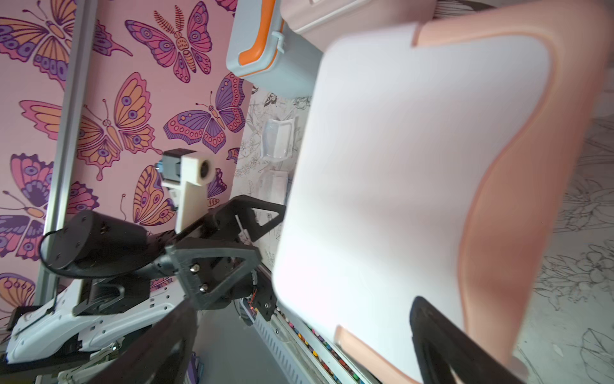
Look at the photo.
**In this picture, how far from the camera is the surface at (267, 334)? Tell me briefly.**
47.6 cm or so.

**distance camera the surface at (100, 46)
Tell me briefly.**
It's roughly 50.9 cm from the lens.

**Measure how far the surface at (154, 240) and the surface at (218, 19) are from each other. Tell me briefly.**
Roughly 66.0 cm.

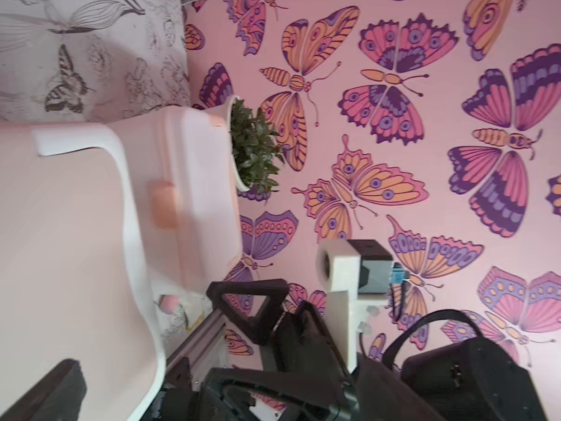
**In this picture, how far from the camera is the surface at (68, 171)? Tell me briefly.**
16.9 cm or so.

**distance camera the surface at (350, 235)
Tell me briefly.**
It's roughly 71.6 cm from the lens.

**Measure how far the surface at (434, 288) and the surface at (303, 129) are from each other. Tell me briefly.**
Roughly 40.3 cm.

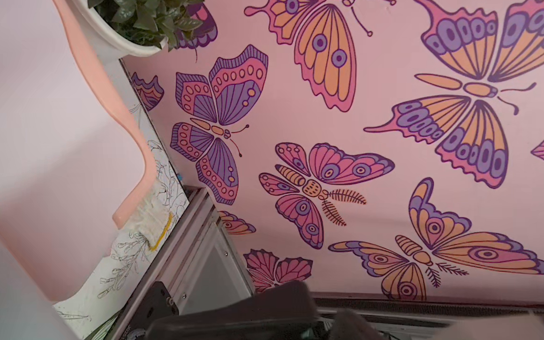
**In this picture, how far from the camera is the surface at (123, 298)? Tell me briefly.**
40.8 cm or so.

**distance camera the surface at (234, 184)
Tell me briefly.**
It's roughly 60.7 cm from the lens.

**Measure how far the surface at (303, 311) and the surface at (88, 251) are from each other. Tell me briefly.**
Roughly 15.1 cm.

